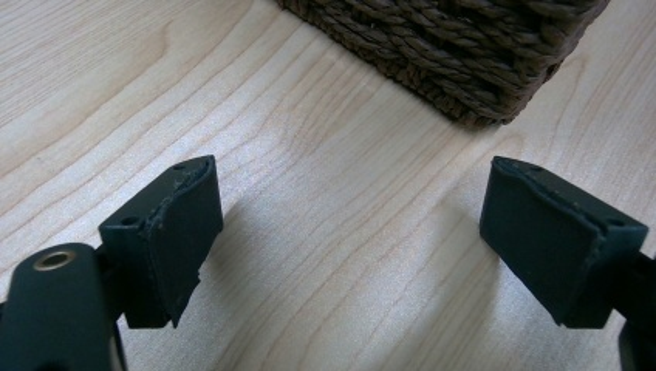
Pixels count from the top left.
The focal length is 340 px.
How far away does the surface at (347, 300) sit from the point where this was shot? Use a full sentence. The z-distance from the camera to the surface at (347, 300) is 9.5 centimeters.
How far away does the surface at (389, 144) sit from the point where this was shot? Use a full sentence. The z-distance from the camera to the surface at (389, 144) is 11.7 centimeters.
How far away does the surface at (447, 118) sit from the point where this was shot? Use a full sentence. The z-distance from the camera to the surface at (447, 118) is 12.2 centimeters.
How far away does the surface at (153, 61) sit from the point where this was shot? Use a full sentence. The z-distance from the camera to the surface at (153, 61) is 12.9 centimeters.
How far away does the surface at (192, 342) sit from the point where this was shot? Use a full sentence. The z-distance from the camera to the surface at (192, 342) is 9.0 centimeters.
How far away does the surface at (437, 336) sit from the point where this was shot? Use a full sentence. The z-distance from the camera to the surface at (437, 336) is 9.2 centimeters.
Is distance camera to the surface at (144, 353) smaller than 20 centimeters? yes
